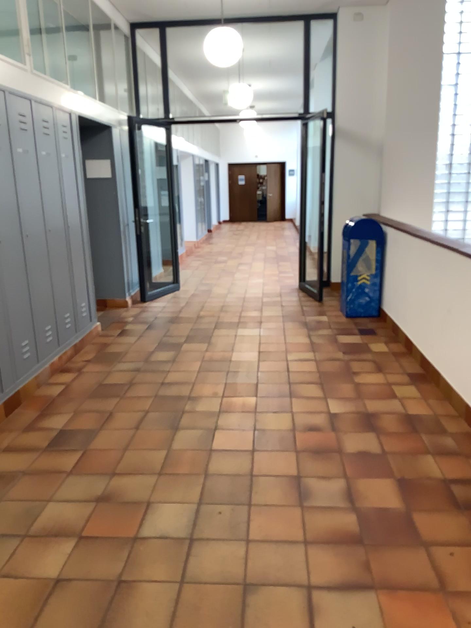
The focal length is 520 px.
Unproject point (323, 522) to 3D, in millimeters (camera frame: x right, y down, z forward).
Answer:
(404, 975, 2332)

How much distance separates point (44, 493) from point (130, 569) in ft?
2.53

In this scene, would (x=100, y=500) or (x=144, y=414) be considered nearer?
(x=100, y=500)

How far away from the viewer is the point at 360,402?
11.8ft

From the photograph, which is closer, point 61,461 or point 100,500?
point 100,500

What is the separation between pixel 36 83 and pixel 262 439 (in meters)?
3.20

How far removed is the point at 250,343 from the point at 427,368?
1.59m

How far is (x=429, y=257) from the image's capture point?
402cm

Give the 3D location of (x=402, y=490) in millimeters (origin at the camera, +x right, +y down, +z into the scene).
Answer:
(832, 910, 2555)

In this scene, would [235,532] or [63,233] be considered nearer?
[235,532]

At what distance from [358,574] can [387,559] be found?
0.51 ft

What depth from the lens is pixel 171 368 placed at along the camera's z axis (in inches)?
170

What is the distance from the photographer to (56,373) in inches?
167

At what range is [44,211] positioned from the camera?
13.6 ft

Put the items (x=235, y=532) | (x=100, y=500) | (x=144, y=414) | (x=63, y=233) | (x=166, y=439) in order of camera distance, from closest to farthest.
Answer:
(x=235, y=532) < (x=100, y=500) < (x=166, y=439) < (x=144, y=414) < (x=63, y=233)

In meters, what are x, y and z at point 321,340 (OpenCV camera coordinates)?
(0.83, 0.33, 4.95)

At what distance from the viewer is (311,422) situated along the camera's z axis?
3.32 meters

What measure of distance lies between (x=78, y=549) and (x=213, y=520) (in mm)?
595

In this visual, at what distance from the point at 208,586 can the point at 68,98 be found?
4122 millimetres

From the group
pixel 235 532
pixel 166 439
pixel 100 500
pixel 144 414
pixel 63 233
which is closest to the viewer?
pixel 235 532

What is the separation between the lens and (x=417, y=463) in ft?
9.16

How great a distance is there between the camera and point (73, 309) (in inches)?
189

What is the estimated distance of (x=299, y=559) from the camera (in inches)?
83.1
